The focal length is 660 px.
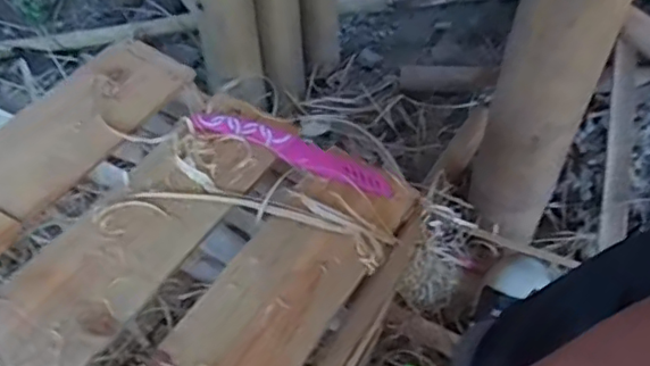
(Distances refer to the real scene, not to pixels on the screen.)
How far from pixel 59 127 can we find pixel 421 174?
0.574 meters

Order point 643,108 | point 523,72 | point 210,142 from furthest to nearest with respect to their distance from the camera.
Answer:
point 643,108 > point 523,72 > point 210,142

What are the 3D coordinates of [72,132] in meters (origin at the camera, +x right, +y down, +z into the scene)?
(-0.221, -0.044, 0.578)

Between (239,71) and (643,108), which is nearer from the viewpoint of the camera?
(239,71)

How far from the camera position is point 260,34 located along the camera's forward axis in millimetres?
1000

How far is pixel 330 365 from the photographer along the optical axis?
1.880 feet

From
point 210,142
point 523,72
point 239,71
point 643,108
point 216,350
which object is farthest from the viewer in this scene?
point 643,108

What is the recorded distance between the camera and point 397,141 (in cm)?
104.2

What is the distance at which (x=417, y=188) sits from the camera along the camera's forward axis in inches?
35.35

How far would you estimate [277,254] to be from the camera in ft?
1.696

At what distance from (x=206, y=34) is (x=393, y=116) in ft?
1.095

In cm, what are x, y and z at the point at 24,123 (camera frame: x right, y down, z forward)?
(-26.2, -5.2, 57.6)

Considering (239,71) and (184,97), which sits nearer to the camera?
(184,97)

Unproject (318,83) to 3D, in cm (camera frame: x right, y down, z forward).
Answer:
(-1.1, -17.4, 115.5)

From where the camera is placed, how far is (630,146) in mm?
1063

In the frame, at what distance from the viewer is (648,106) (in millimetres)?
1143

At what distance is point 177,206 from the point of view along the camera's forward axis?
0.538 metres

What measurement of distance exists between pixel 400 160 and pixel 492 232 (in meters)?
0.213

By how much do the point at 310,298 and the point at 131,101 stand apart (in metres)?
0.258

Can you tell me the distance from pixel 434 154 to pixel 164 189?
559 mm

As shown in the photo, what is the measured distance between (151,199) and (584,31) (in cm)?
43.6

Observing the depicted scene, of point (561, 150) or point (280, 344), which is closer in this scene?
point (280, 344)

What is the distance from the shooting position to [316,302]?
499 millimetres
